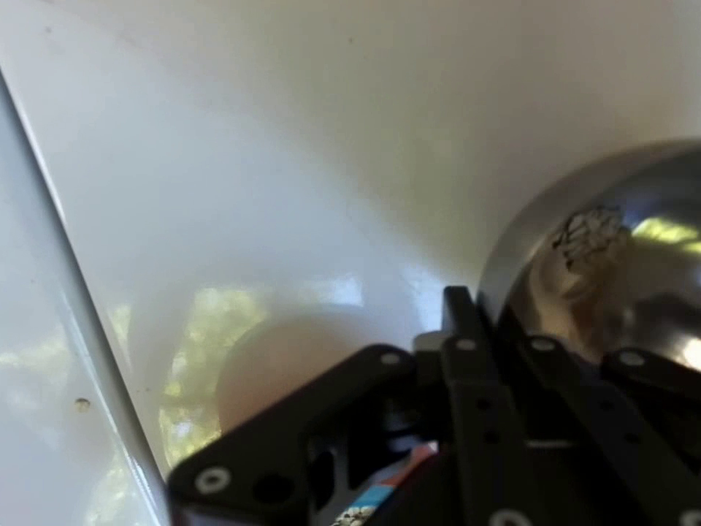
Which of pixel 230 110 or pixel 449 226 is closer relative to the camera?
pixel 230 110

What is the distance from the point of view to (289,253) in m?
0.192

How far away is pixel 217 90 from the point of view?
0.527ft

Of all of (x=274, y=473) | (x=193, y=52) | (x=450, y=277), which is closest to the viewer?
(x=274, y=473)

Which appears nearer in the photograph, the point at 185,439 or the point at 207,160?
the point at 207,160

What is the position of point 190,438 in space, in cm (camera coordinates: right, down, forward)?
(-6.8, 7.5, 23.1)

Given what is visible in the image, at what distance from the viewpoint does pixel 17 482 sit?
0.753 feet

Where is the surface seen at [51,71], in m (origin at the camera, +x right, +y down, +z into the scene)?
(-0.082, -0.053, 0.152)

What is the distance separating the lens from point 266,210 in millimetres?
182

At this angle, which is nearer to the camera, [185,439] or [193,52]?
[193,52]

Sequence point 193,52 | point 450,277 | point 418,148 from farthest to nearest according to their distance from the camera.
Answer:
point 450,277, point 418,148, point 193,52

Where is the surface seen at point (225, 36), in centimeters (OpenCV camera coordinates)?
(-3.5, -6.4, 15.4)

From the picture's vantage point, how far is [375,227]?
0.628ft

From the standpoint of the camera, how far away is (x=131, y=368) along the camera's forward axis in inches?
8.19

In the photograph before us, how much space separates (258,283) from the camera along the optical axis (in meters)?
0.196

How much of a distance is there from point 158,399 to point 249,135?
0.380ft

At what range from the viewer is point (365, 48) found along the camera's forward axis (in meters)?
0.160

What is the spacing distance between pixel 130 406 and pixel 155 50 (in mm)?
140

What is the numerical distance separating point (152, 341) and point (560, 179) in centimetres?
16.2

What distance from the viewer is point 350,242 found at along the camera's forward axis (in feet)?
0.634

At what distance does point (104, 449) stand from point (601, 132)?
0.758 feet

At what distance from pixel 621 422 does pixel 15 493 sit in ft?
0.807

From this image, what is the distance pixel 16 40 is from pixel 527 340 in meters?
0.155
